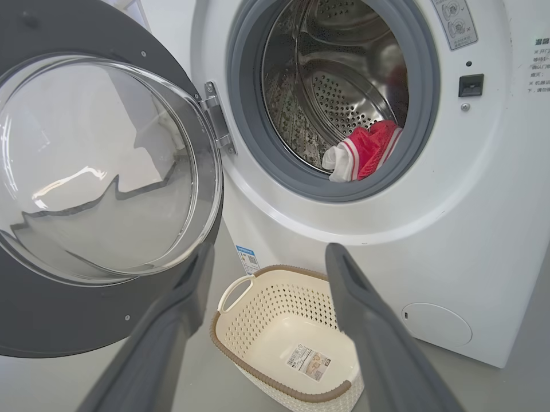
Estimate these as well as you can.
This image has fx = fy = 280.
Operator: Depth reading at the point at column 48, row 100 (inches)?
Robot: 11.1 inches
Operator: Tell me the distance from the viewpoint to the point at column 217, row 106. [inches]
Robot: 19.1 inches
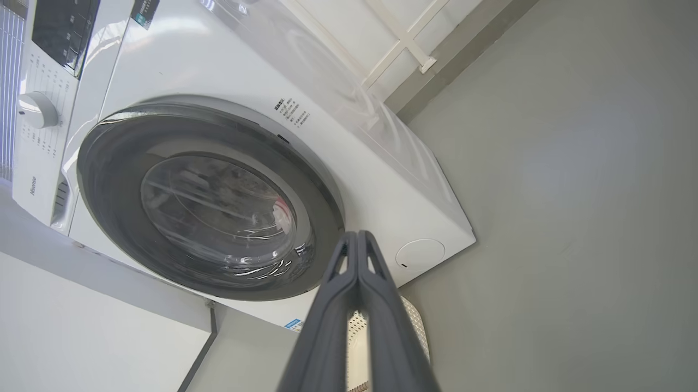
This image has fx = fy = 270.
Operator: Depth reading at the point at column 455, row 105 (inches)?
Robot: 36.0 inches
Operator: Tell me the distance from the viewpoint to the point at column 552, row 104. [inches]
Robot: 23.4 inches
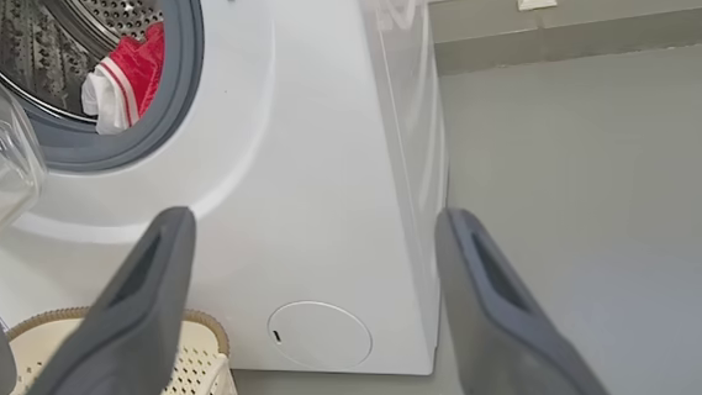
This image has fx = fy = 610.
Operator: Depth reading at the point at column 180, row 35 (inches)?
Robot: 17.4 inches
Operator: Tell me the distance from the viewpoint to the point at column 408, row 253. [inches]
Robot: 20.2 inches
